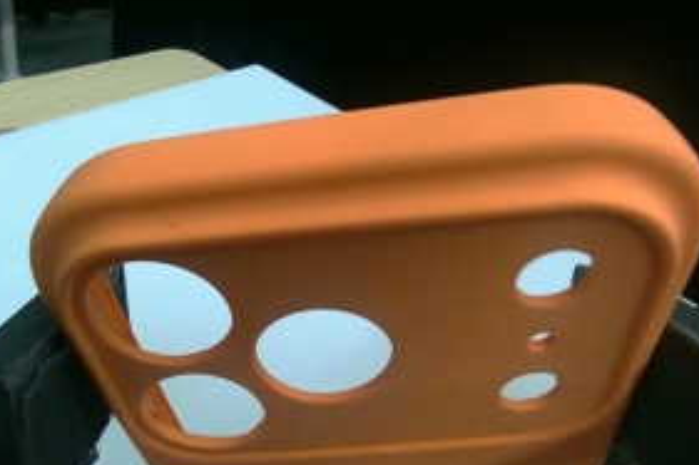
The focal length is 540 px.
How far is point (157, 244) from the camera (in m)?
0.058
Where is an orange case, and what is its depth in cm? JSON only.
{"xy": [381, 212], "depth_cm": 5.4}
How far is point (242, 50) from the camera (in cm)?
143.0
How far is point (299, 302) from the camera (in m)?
0.063
